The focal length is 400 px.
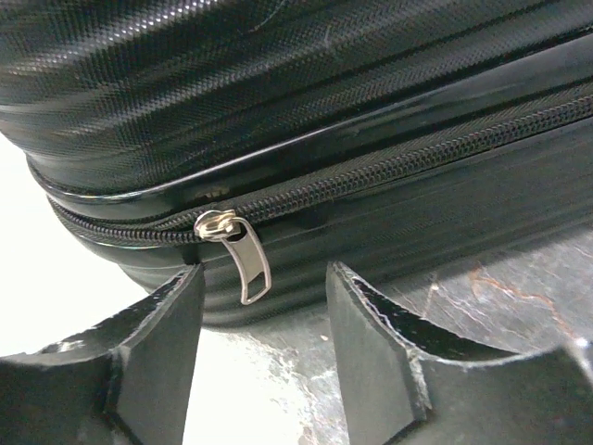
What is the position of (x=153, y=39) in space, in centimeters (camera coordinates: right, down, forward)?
(-3.7, -4.7, 10.0)

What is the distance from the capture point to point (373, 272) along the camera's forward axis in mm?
203

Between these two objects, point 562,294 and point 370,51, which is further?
point 562,294

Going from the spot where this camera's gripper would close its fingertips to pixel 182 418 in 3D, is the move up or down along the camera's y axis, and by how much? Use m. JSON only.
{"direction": "down", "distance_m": 0.037}

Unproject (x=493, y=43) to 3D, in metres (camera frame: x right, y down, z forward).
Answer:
(0.060, -0.055, 0.126)

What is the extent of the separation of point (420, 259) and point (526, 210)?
54 mm

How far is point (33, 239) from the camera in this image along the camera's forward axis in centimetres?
30.0

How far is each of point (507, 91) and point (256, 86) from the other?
86 millimetres

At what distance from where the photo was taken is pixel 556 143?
0.534 ft

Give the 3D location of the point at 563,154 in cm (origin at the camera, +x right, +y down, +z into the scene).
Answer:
(10.9, -2.8, 17.0)

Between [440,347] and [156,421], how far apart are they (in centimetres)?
5.9

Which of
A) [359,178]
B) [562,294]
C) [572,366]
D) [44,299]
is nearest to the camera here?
[572,366]

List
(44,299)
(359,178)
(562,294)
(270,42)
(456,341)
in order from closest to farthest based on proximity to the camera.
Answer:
1. (456,341)
2. (270,42)
3. (359,178)
4. (562,294)
5. (44,299)

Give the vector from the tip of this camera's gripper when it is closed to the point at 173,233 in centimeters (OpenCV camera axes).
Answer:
(-3.1, -1.4, -1.2)

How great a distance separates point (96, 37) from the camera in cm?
9.8

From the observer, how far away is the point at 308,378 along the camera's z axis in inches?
8.27

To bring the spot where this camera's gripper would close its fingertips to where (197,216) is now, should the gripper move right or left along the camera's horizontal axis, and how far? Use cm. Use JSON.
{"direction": "left", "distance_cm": 2.1}

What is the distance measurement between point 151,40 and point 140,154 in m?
0.034

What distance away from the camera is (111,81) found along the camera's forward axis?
104 millimetres

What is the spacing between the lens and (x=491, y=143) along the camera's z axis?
0.493 ft

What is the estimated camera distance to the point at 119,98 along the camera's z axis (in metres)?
0.105

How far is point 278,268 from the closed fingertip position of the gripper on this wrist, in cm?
2.1

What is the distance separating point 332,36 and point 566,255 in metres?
0.197

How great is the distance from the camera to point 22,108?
0.363ft

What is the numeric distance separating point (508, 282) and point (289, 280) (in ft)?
0.418

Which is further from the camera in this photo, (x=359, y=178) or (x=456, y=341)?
(x=359, y=178)

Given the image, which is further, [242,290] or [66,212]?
[242,290]
